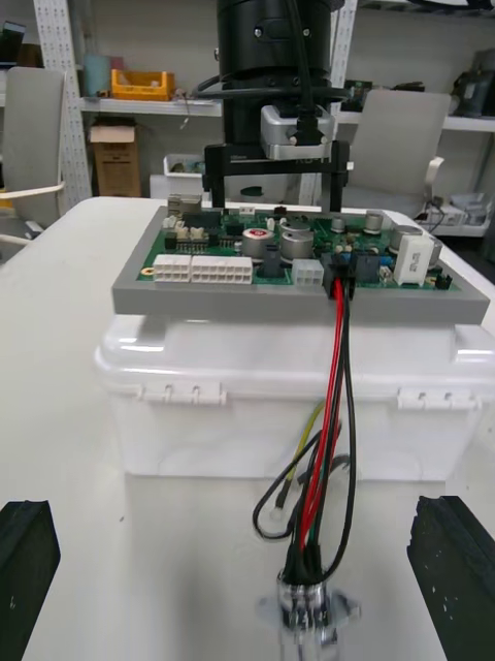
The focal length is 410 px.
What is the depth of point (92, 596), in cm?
20.7
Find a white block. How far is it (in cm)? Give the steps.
Position in the image: (413, 260)
Edge pixels: (408, 283), (419, 236)
Span in pixels = sqrt((419 - 408)^2 + (283 - 236)^2) = 48 px
Actual span ≈ 2.4 cm
Distance from the camera = focal length * actual span / span in pixels = 410 * 2.4 / 48 = 20.5 cm
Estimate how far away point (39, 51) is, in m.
2.349
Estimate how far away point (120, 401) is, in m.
0.236
